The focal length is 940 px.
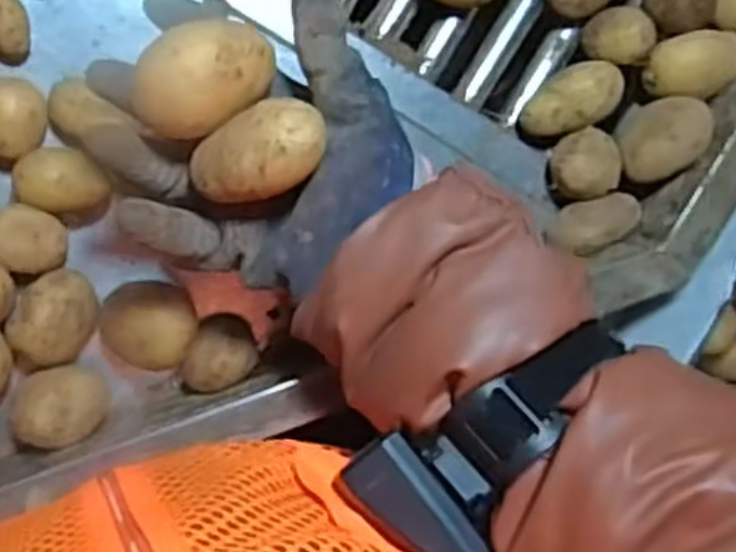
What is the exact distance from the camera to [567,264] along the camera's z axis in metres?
0.391

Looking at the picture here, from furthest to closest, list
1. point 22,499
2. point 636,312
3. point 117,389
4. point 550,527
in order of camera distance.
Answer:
point 636,312 > point 117,389 > point 22,499 > point 550,527

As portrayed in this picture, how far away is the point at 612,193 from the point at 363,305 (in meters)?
0.221

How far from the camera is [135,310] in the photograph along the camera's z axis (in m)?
0.478

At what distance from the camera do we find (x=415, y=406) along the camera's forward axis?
390 millimetres

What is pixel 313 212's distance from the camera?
400 millimetres

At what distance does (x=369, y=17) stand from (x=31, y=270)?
9.31 inches

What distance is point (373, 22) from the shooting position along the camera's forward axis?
1.766ft

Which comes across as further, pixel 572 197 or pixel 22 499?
pixel 572 197

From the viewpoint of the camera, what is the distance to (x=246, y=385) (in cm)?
51.4

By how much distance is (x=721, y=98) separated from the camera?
0.564m

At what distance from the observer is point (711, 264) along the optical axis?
57.2cm

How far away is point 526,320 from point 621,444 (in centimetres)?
5.8

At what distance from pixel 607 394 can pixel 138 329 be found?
234 mm

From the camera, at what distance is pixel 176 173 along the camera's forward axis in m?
0.416

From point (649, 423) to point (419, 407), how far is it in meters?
0.085

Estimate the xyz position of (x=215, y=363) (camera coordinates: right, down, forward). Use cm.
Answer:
(-8.4, 4.7, 50.8)

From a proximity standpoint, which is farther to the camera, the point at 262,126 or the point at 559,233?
the point at 559,233

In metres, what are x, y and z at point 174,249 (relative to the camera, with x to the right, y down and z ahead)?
(-0.088, -0.012, 0.414)

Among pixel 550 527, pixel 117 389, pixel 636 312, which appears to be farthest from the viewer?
pixel 636 312

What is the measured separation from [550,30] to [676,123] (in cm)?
8.9

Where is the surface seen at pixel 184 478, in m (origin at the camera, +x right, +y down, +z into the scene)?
(-0.076, 0.083, 0.382)
